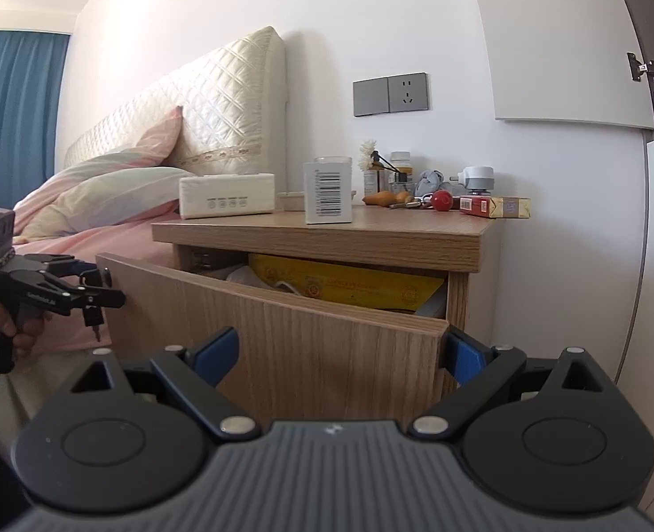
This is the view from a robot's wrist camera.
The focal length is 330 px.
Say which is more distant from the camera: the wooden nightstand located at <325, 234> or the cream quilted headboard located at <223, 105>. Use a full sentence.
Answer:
Of the wooden nightstand located at <325, 234> and the cream quilted headboard located at <223, 105>, the more remote from the camera is the cream quilted headboard.
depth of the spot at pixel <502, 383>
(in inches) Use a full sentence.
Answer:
The depth of the spot at pixel <502, 383> is 2.7in.
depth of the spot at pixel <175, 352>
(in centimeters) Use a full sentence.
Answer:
The camera is separated from the spot at pixel <175, 352> by 9.0cm.
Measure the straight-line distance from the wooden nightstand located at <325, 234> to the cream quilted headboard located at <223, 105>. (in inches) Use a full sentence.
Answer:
The straight-line distance between the wooden nightstand located at <325, 234> and the cream quilted headboard located at <223, 105> is 25.3in.
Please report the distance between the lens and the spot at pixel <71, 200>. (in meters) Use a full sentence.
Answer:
The estimated depth of the spot at pixel <71, 200> from the camera is 0.464m.
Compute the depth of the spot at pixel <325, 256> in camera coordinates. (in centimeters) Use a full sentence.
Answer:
The estimated depth of the spot at pixel <325, 256> from the camera is 25.7cm.
